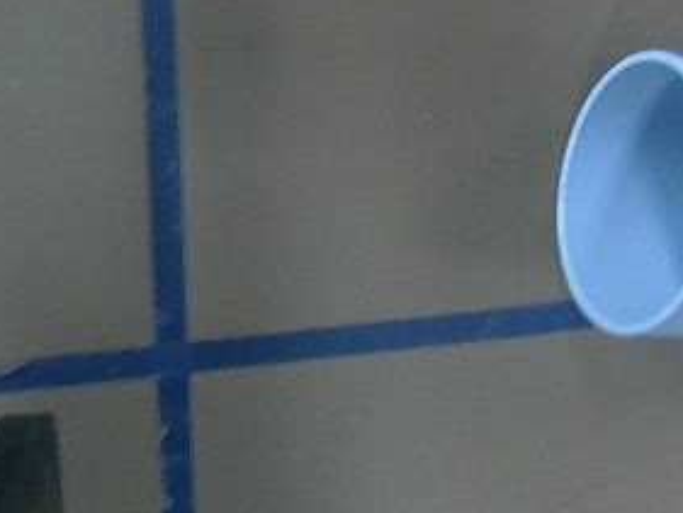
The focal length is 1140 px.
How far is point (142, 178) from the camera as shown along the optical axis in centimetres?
32.9

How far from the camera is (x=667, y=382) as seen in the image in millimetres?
383

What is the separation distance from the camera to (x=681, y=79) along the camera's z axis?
32.2 centimetres

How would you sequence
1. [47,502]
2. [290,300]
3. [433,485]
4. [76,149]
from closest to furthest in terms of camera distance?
[47,502]
[76,149]
[290,300]
[433,485]

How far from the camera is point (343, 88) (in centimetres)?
33.6

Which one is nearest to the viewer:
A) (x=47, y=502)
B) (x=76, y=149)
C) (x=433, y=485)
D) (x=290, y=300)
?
(x=47, y=502)

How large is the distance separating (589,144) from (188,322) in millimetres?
131

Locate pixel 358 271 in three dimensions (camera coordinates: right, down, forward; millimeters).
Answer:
(5, 4, 351)

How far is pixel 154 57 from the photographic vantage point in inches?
12.67

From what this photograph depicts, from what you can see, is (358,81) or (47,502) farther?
(358,81)

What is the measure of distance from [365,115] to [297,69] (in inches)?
0.99

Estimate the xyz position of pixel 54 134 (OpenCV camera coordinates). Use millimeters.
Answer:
(-82, -35, 321)

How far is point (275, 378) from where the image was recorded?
35.3cm

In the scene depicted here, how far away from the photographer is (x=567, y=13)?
13.59 inches

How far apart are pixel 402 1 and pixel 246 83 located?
0.052 meters

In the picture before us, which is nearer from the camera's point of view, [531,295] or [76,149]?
[76,149]

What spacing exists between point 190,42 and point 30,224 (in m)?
0.070

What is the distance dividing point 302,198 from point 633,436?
0.459 feet

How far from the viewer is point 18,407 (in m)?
0.338

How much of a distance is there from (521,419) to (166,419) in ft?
0.375

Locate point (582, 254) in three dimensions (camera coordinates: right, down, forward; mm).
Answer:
(70, -1, 333)

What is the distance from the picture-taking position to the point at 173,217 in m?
0.334

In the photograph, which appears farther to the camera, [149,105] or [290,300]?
[290,300]
